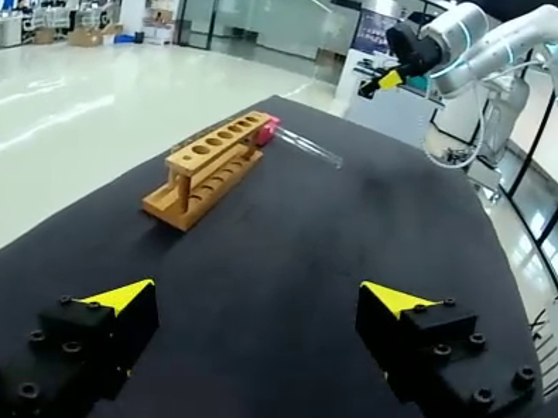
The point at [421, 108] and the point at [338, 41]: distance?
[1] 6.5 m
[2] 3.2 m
2
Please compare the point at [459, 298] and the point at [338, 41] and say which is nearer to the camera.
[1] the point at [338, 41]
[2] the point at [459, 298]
2
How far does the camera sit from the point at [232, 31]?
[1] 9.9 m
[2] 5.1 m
2
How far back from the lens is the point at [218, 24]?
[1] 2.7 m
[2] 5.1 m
2
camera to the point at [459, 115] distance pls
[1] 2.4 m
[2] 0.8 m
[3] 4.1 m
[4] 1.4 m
3
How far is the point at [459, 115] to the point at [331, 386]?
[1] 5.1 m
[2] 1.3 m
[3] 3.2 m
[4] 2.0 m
1
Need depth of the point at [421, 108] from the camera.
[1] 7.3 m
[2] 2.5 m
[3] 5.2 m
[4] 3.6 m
2
